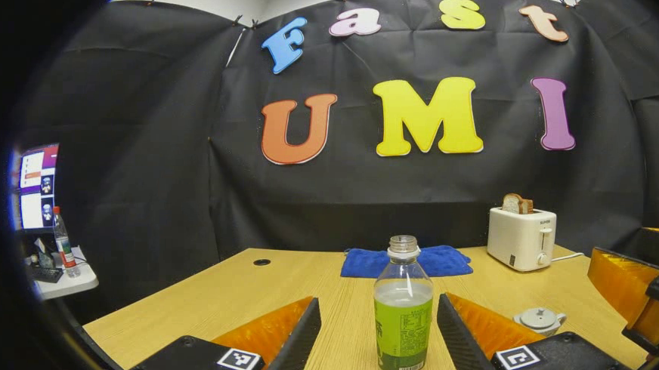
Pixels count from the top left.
1. Looking at this photo, what's the depth of the spot at (531, 44)?
53.4 centimetres
2. Depth of the spot at (451, 109) from the viewer?
65.4 centimetres
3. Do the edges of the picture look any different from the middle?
Yes, the view looks curved like a wide-angle lens, and the left edge and corners fade into darkness.
4. Range to the spot at (521, 308)?
25.8 centimetres
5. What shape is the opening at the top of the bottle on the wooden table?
The opening at the top of the bottle is round.
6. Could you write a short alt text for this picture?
A gripper reaches toward an uncapped bottle with a green label on a wooden table, with a toaster, a blue cloth and colourful letters on a black backdrop behind it.
7. What depth would a depth sensor at the camera report for the wooden table at (211, 294)?
43.2 centimetres
